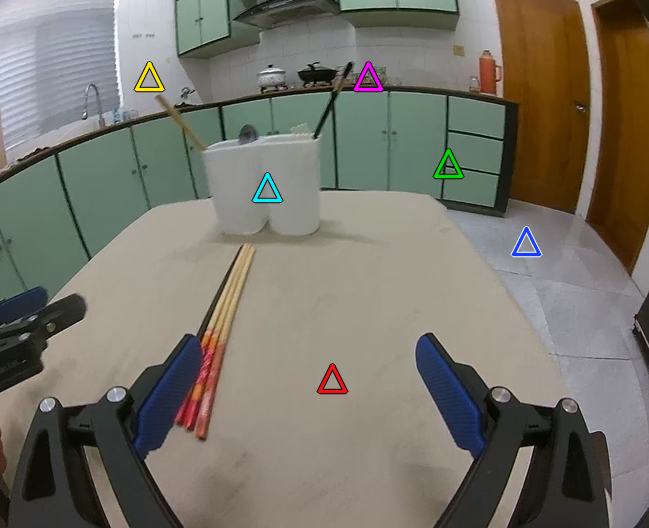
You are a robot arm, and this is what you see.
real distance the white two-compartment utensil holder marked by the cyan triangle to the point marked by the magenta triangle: 1.7 m
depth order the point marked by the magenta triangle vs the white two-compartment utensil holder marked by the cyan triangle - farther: the point marked by the magenta triangle
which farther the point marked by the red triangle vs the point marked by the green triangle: the point marked by the green triangle
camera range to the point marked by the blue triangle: 1.3 m
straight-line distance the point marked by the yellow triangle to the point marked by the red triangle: 2.6 m
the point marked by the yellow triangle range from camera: 1.6 m
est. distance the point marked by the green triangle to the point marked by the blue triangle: 0.7 m
